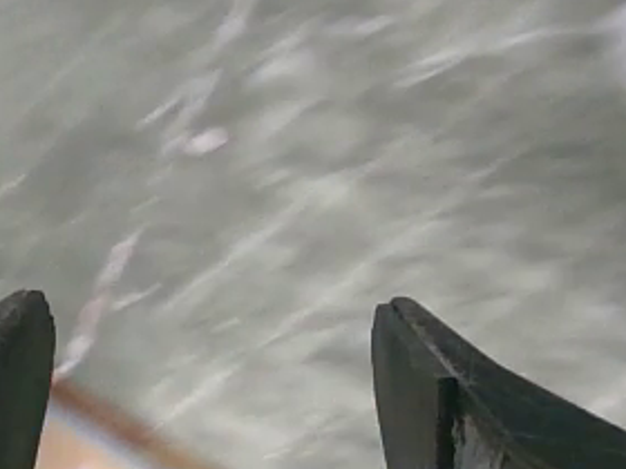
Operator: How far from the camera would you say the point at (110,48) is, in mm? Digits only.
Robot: 293
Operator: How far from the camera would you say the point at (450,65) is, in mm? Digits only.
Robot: 269
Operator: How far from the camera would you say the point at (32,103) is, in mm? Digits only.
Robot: 301
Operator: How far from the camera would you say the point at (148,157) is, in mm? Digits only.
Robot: 292
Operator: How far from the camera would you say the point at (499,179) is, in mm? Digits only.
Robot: 267
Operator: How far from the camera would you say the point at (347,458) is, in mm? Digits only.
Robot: 282
